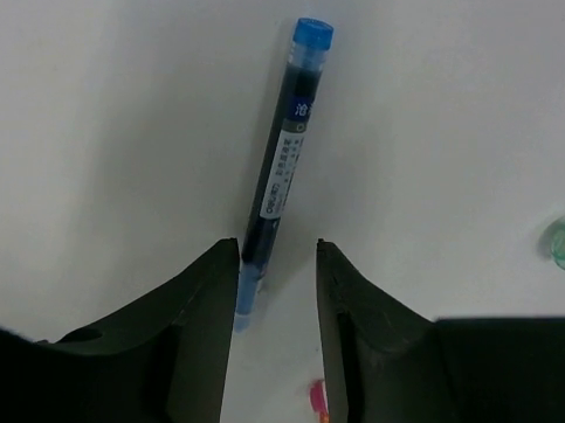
How far is point (342, 229) from where the picture was taken (m)?
0.152 m
What's the camera depth reading for point (104, 108) (m)?
0.129 m
Roughly how far is point (248, 46) from point (342, 229) in the actual scene (m)?
0.066 m
How far is point (248, 46) from where the picture was taken (m)?
0.118 m
how far point (131, 104) from point (104, 108)
Report lengths in m.
0.008 m
Compute the norm of the vector from point (511, 262) to point (377, 173). Report lengths in m.
0.062 m
How far back from the lens is point (522, 303) (m)?
0.170 m
